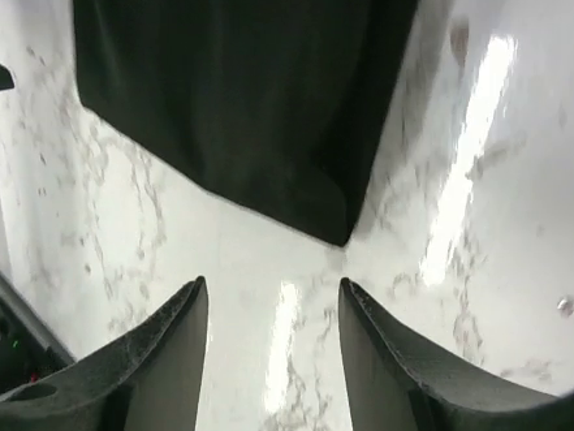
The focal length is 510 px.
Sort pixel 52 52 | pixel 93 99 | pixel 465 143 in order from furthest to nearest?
pixel 52 52, pixel 93 99, pixel 465 143

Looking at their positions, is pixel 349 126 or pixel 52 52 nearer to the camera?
pixel 349 126

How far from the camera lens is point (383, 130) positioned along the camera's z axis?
0.203 meters

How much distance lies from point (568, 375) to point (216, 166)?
0.562 feet

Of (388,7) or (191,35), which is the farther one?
(191,35)

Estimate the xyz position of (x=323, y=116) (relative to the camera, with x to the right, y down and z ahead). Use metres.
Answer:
(0.014, -0.039, 0.200)

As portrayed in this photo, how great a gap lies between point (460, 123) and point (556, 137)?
0.032 metres

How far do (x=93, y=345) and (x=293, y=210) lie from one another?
34.3 cm

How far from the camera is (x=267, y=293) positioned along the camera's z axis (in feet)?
0.916

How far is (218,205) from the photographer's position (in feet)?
0.949

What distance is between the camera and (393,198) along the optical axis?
20.8 centimetres

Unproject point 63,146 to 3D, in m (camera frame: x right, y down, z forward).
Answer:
(-0.182, -0.056, 0.410)

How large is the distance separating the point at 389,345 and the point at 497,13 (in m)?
0.122

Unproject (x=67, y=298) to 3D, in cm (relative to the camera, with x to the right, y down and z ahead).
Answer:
(-21.7, 8.2, 49.6)

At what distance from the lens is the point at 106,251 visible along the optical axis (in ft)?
1.333

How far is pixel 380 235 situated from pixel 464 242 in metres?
0.037

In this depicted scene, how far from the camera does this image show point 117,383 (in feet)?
0.252

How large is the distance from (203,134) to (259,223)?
0.054 meters

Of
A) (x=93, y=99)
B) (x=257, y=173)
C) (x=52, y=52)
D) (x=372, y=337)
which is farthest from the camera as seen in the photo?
(x=52, y=52)

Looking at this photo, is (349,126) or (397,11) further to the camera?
(349,126)

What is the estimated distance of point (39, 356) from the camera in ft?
1.906

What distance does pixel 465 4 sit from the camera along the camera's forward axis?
0.169m

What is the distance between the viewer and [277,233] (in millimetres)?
261
